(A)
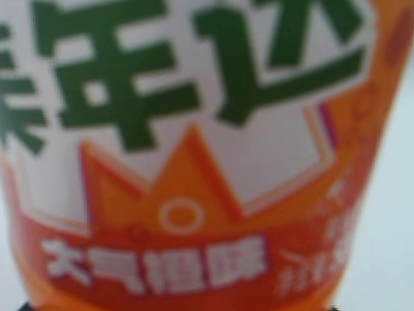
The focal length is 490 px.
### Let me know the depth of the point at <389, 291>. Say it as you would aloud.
seven inches

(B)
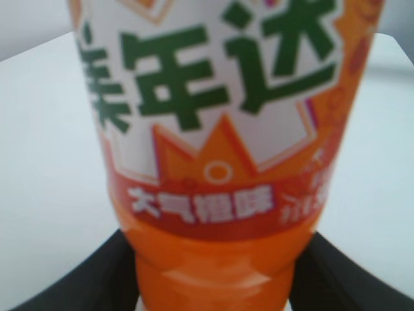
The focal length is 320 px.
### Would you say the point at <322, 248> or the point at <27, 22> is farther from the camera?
the point at <27, 22>

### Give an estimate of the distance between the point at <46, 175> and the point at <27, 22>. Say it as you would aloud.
twelve inches

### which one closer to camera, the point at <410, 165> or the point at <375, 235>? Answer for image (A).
the point at <375, 235>

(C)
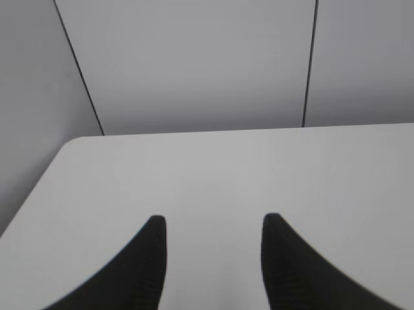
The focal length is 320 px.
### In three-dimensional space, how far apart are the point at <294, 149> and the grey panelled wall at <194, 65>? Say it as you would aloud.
eight inches

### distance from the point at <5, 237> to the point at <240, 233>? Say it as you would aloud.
eleven inches

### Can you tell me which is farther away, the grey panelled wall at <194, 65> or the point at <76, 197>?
the grey panelled wall at <194, 65>

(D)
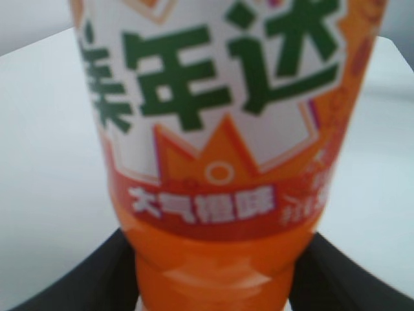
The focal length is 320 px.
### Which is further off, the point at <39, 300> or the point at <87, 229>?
the point at <87, 229>

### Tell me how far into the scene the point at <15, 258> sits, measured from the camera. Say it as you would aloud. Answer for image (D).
six inches

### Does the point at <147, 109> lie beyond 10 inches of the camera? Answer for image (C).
yes

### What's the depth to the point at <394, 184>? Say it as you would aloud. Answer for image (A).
nine inches

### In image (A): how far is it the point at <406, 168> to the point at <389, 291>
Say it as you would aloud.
three inches

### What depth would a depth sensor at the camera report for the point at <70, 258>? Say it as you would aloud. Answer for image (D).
six inches

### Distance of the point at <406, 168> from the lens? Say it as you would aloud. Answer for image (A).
ten inches

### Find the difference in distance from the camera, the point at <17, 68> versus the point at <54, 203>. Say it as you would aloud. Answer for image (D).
six inches

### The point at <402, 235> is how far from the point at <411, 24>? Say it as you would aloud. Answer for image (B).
sixteen inches

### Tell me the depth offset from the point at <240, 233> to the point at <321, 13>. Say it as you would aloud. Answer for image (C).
five inches

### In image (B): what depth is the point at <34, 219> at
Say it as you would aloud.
seven inches

